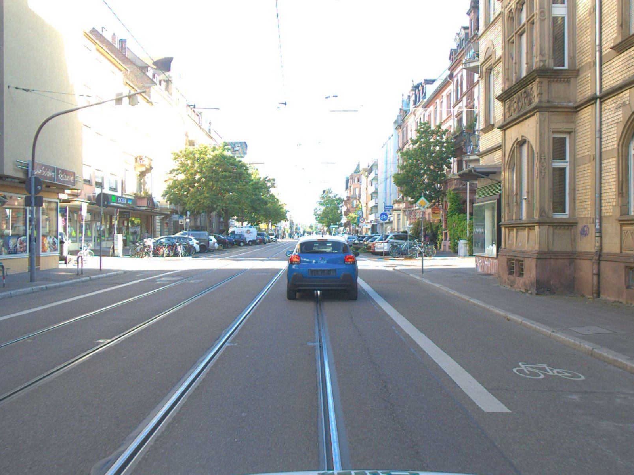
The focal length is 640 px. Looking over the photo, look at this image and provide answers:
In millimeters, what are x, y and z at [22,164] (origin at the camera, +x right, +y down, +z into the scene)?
(-10368, -2447, 22804)

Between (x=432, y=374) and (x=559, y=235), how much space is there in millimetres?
10548

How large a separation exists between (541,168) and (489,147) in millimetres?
8646

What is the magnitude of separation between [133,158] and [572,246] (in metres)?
52.0

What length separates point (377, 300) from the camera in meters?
14.9

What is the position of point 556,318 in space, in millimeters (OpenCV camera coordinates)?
(4404, 1425, 11671)

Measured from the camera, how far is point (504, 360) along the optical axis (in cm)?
805

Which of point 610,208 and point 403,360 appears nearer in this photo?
point 403,360

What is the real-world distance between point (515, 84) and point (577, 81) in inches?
79.4

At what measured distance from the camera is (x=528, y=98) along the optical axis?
17.1 m

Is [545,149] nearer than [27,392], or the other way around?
[27,392]

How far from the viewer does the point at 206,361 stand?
7.81 meters

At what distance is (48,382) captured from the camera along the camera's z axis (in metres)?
6.95

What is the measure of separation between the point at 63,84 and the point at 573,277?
2099 cm

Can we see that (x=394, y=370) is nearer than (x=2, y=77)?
Yes

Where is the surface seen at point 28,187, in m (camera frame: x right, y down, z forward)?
(-10.80, -1.81, 24.30)

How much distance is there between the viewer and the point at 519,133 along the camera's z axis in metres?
17.9

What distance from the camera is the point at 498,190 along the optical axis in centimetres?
2334

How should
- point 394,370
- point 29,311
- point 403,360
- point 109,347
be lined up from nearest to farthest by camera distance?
1. point 394,370
2. point 403,360
3. point 109,347
4. point 29,311

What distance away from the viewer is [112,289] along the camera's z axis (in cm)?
1867

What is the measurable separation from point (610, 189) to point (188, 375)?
11509 millimetres

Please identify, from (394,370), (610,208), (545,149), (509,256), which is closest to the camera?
(394,370)

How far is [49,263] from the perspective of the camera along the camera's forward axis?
2698 centimetres
